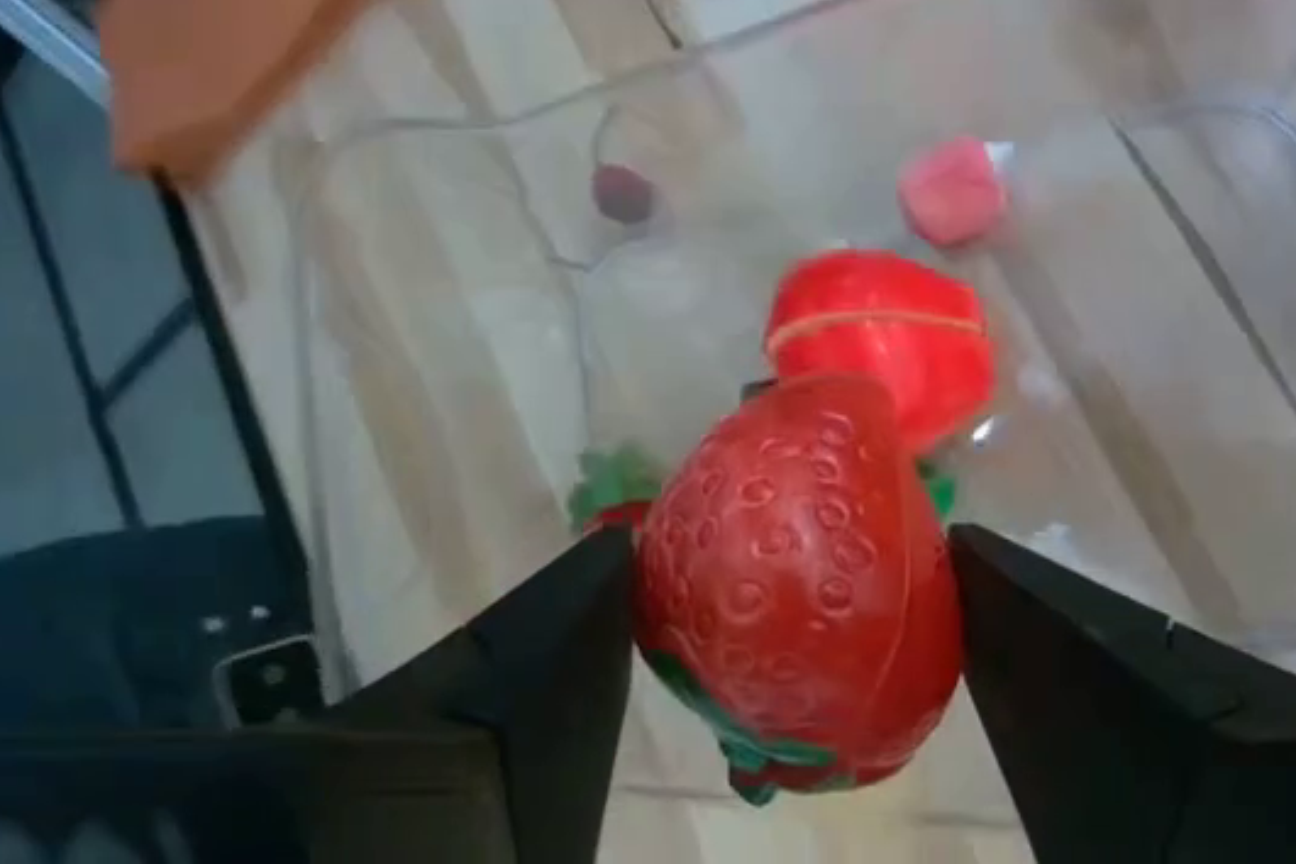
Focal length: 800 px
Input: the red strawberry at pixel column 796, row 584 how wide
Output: Around 3.9 cm, I'd say.
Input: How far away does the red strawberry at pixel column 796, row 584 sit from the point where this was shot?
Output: Depth: 8.8 cm.
